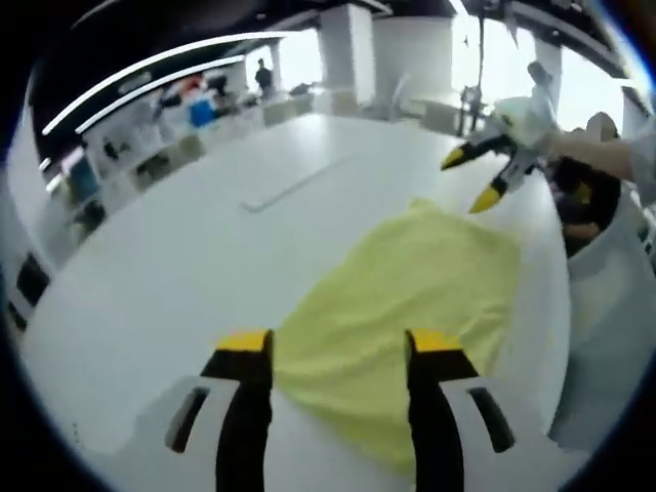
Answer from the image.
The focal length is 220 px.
Q1. Depth estimate for point column 442, row 136, please. Answer in mm. Reply in plain English.
A1. Looks like 692 mm.

Q2. Give me the depth of the yellow-green garment at column 410, row 297. Answer in mm. Reply in plain English.
A2. Its depth is about 239 mm.

Q3. Quick one: depth of the thin pale strip at column 292, row 185 (mm)? Reply in plain English.
A3. Depth: 458 mm.

Q4. How far into the scene is the white table at column 175, row 278, counting from the camera (mm)? Reply in plain English.
A4. 279 mm or so.

Q5. How far apart, point to point, are the white table at column 175, row 278 and the thin pale strip at column 292, row 185 (mm)? Reply in plain English.
A5. Straight line: 303 mm.

Q6. What's the as-the-crow-flies distance from point column 426, row 358 to the yellow-green garment at column 410, row 297 (mm)? Reply in plain English.
A6. About 173 mm apart.

